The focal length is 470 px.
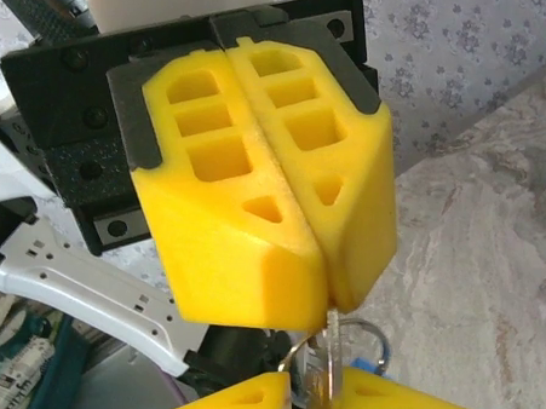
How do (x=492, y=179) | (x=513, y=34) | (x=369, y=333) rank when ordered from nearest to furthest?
(x=369, y=333) → (x=492, y=179) → (x=513, y=34)

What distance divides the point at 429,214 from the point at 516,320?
0.204 metres

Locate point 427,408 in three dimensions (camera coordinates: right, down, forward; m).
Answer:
(0.024, 0.031, 0.070)

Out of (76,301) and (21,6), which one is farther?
(76,301)

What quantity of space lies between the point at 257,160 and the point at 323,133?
0.056 feet

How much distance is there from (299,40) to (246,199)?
0.171 ft

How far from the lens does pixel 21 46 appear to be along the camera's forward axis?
62.3 cm

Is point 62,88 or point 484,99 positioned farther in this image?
point 484,99

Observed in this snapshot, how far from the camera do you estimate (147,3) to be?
13.3 centimetres

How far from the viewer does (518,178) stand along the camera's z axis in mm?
560

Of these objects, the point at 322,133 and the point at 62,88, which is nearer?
the point at 322,133

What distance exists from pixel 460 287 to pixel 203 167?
18.86 inches

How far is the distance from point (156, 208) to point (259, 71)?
43 mm

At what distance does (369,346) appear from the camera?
0.522 metres

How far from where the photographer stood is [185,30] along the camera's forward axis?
125 mm

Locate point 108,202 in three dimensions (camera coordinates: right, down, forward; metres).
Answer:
(-0.050, -0.001, 0.147)

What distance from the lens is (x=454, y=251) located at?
1.780ft

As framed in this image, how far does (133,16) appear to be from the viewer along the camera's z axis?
5.34 inches

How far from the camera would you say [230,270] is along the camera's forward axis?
7.9 cm

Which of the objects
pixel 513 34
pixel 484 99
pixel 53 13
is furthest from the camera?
pixel 484 99

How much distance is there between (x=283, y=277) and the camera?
0.073m

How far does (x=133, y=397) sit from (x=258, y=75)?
2.382 ft

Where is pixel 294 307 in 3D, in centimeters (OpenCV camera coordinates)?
(0.4, 1.7, 7.6)
